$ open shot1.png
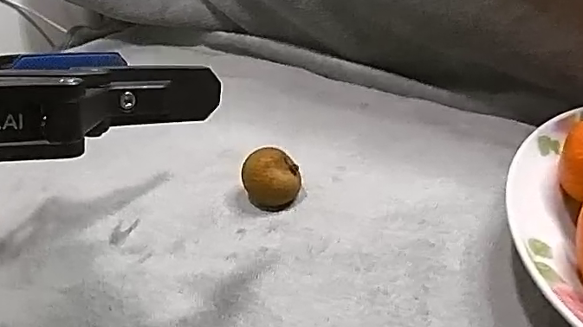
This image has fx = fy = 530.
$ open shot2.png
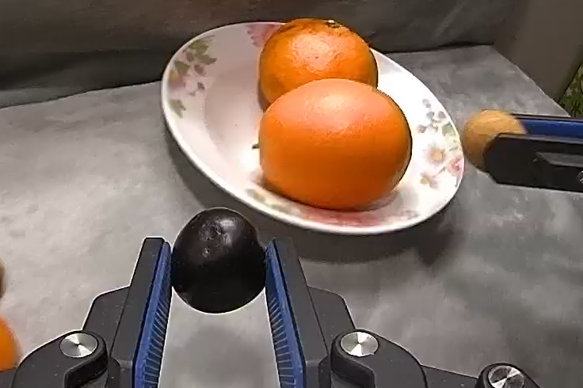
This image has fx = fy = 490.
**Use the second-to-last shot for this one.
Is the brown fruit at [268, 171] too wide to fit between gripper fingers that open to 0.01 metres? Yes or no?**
Yes.

